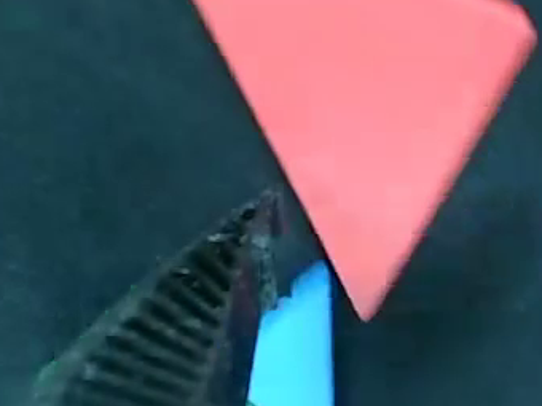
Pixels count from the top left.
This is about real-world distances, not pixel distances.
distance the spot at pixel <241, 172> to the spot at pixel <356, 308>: 4.3 centimeters
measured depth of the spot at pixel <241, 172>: 14.5 centimeters
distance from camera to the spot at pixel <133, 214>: 15.2 centimeters
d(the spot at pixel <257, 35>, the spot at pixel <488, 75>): 4.3 centimeters
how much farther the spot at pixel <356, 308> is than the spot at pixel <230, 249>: 4.9 centimeters
